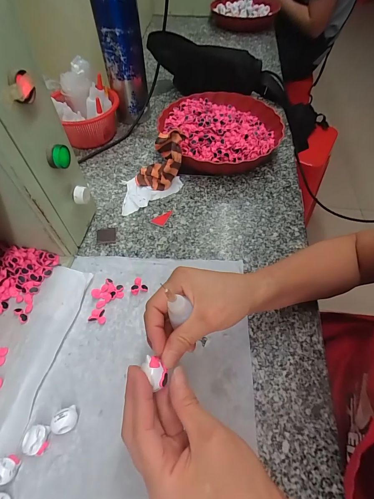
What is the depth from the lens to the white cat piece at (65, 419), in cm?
28.3
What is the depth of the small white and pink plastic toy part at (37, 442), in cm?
27.5
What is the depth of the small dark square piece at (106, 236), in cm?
42.9
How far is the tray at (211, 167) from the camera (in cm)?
55.4
